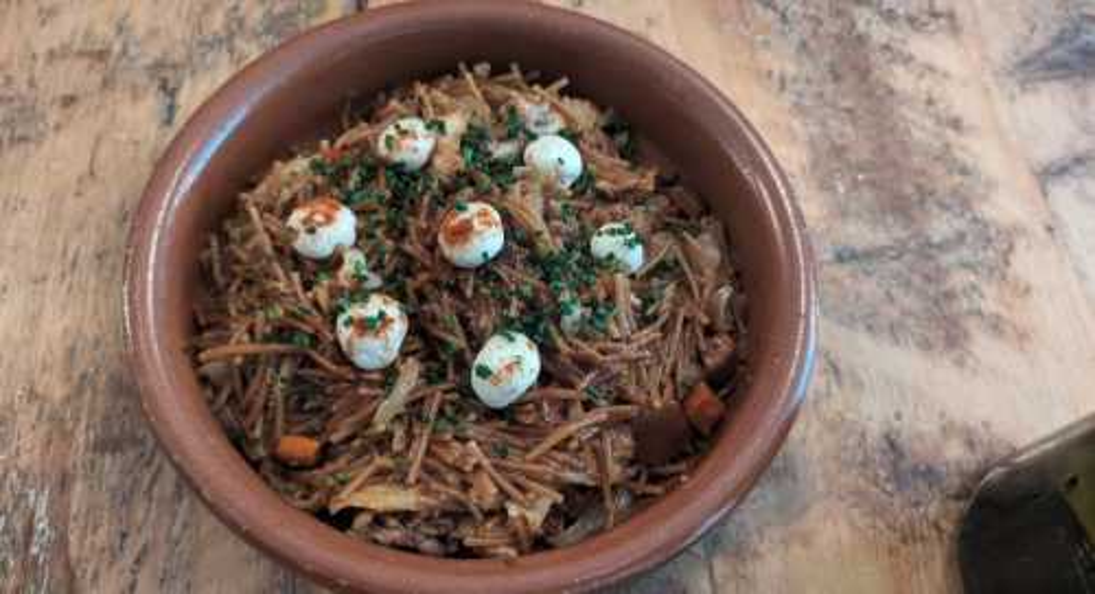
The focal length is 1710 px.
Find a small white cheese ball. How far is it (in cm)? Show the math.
Pixel: (504, 369)
Opposite edges: (482, 402), (526, 336)
Span in the image = √((526 - 482)² + (402 - 336)²) = 79 px
Physical span ≈ 2.0 cm
Distance from the camera = focal length · physical span / span in the image = 1710 · 2.0 / 79 = 43.3 cm
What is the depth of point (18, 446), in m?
0.475
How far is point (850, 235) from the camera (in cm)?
52.5
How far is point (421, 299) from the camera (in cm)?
45.1
